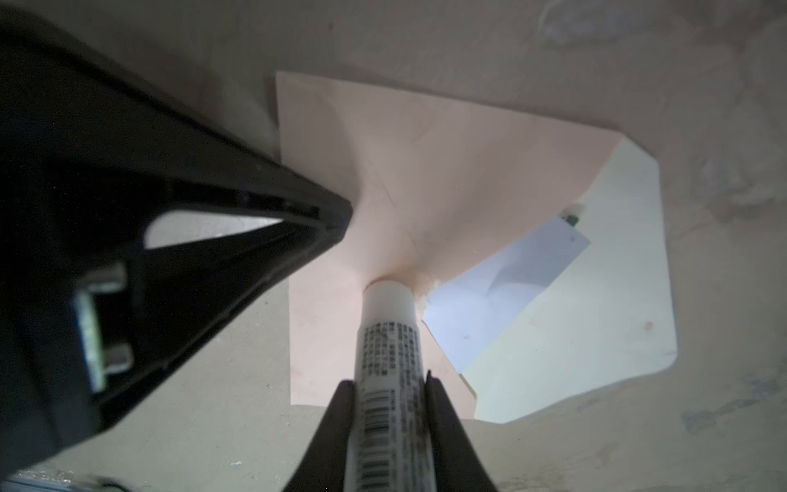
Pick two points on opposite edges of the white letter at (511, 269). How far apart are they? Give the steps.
Physical span: about 7.6 cm
Edges: (439, 339), (565, 218)
Apparent span = sqrt((565 - 439)^2 + (339 - 218)^2) = 175 px
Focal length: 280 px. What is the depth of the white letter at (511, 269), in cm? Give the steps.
Depth = focal length * physical span / apparent span = 280 * 7.6 / 175 = 12.2 cm
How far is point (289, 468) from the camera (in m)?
0.21
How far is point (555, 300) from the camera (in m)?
0.13
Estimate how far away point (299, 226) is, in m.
0.10
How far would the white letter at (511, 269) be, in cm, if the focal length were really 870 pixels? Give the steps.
Depth = focal length * physical span / apparent span = 870 * 7.6 / 175 = 37.8 cm
